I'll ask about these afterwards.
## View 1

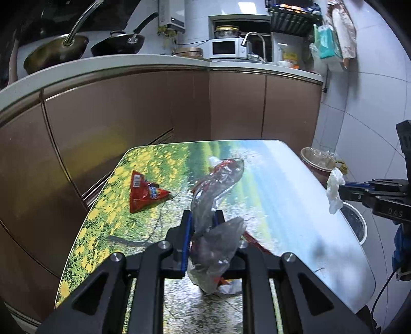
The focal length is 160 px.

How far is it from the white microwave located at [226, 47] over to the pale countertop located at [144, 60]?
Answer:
My estimate is 1311 mm.
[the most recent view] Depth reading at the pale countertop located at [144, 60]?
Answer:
Estimated at 457 mm.
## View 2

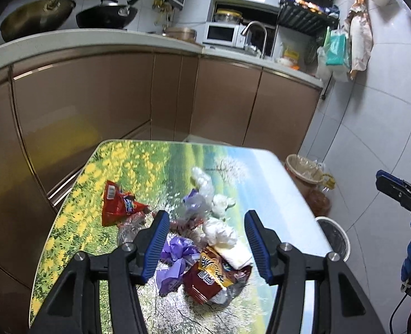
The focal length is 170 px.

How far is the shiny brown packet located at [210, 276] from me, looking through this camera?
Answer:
Roughly 172 mm from the viewpoint.
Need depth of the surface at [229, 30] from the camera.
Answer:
About 1256 mm.
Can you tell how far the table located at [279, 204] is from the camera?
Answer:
Looks like 377 mm.
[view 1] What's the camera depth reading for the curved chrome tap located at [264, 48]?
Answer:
1064 mm.
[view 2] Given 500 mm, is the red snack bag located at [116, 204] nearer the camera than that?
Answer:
yep
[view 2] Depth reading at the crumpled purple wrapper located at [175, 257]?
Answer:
211 mm from the camera.
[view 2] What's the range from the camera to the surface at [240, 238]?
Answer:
The depth is 290 mm.
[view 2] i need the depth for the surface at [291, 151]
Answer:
That's 1235 mm.
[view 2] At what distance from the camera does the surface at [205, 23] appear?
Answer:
About 1271 mm.
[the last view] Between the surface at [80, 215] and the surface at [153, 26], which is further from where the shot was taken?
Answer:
The surface at [153, 26] is farther.
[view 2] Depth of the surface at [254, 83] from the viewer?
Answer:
Looks like 1054 mm.
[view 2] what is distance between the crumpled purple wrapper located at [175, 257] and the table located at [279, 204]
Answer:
276 mm or so.
